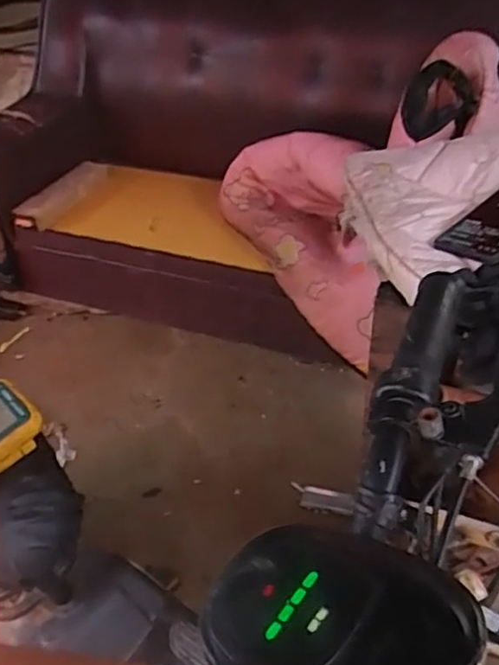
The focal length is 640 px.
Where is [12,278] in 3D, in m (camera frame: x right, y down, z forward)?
(-0.715, -0.161, 1.930)

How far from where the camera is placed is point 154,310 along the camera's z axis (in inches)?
72.73

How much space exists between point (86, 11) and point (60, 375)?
1095 mm

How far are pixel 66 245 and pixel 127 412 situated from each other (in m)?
0.502

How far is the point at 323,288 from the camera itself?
148.5cm

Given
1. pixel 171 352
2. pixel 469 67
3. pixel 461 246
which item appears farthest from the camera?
pixel 171 352

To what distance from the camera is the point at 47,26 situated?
6.661 ft

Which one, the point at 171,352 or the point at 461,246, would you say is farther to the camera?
the point at 171,352

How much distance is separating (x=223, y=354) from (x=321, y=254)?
51.8cm

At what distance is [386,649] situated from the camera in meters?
0.289

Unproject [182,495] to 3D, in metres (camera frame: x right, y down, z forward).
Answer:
(-0.168, 0.408, 1.552)

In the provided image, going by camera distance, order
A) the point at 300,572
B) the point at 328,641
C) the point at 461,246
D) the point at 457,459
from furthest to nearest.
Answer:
the point at 461,246 > the point at 457,459 > the point at 300,572 > the point at 328,641

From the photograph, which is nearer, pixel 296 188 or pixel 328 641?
pixel 328 641

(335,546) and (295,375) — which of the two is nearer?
(335,546)

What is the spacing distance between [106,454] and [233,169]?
0.851 metres

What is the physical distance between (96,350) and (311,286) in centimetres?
80.0

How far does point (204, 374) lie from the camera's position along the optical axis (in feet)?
6.190

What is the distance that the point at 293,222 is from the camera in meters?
1.654

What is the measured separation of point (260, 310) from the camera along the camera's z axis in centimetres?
165.8

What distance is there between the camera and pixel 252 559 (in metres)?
0.361

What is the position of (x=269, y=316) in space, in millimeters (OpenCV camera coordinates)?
(50, -37, 1658)

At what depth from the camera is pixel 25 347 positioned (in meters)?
2.020

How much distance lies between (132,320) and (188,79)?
0.731 metres
